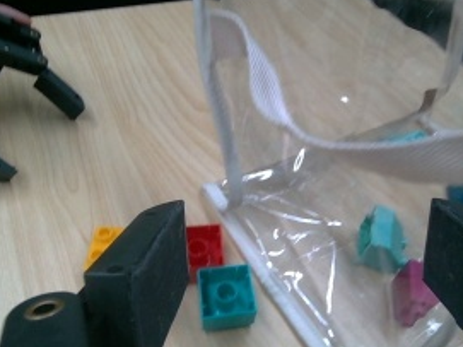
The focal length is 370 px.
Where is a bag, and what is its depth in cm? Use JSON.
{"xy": [380, 99], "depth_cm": 39.7}
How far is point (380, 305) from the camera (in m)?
0.249
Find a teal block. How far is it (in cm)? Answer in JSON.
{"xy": [228, 305], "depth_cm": 21.5}
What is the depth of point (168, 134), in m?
0.325
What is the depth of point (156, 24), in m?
0.437
